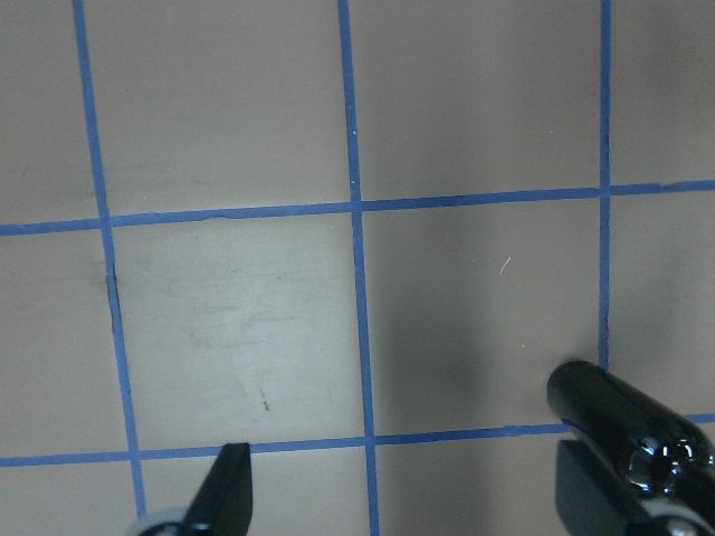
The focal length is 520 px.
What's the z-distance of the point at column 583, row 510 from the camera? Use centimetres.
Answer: ~13 centimetres
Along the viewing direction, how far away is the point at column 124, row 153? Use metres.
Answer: ~0.49 metres
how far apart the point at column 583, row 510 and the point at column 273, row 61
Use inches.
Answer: ~18 inches
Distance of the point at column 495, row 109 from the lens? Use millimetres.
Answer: ~487 millimetres
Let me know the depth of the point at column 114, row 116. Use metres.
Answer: ~0.48 metres
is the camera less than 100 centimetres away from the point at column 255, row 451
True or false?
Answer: true
